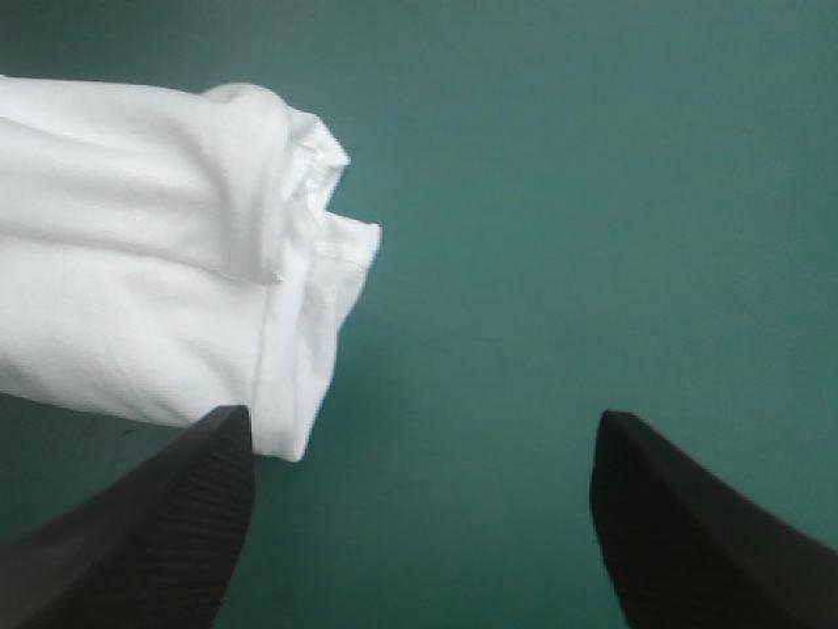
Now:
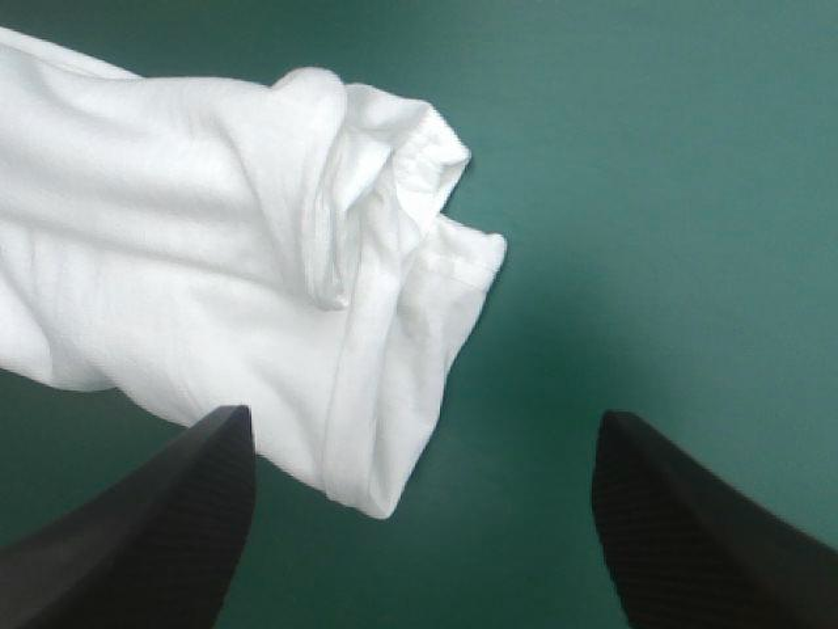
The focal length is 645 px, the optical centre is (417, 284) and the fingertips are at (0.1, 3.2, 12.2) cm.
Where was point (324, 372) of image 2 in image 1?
[249, 341]
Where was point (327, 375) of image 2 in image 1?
[253, 343]
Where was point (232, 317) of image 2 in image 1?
[160, 297]
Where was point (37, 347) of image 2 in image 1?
out of view
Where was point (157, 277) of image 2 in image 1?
[84, 264]
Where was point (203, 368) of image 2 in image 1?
[132, 347]
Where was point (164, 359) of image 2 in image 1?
[92, 342]
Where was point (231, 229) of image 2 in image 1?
[181, 218]
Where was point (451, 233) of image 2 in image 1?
[338, 224]
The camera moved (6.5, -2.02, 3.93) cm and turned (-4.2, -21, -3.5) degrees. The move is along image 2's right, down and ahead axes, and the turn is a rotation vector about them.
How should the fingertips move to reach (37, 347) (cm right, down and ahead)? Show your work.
Same point in image 1: out of view, so can't triangulate
Depth by eye ≈ 24.2 cm
Right of the camera ≈ -14.1 cm
Down from the camera ≈ 2.4 cm
From the fingertips = (right, down, depth) - fingertips = (-14.1, 2.4, 24.2) - (0.1, 3.2, 12.2) = (-14.2, -0.8, 12.0) cm
If I closed now, would that point be between the fingertips? no
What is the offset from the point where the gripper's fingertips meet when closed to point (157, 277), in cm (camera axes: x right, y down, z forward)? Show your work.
Same point in image 1: (84, 264)
Lens distortion: small
Corrected for the turn = (84, 264) rotated by (4.2, 21, 3.5) degrees = (348, 209)
Disparity in x = 348 - 157 = 191 px
Pixels from centre = 348 - 417 = -69 px
Depth = (focal length · move right - pixels from centre · move ahead) / disparity = (645 · 6.5 - (-69) · 3.93) / 191 = (4192.5 - (-271.17)) / 191 = 4463.67 / 191 = 23.4 cm
Right of the camera = (x - centre x) · depth / focal length = (157 - 417) · 23.4 / 645 = -9.4 cm
Down from the camera = (y - centre y) · depth / focal length = (277 - 284) · 23.4 / 645 = -0.3 cm
From the fingertips = (right, down, depth) - fingertips = (-9.4, -0.3, 23.4) - (0.1, 3.2, 12.2) = (-9.5, -3.5, 11.2) cm
If I closed now, would that point be between the fingertips? no
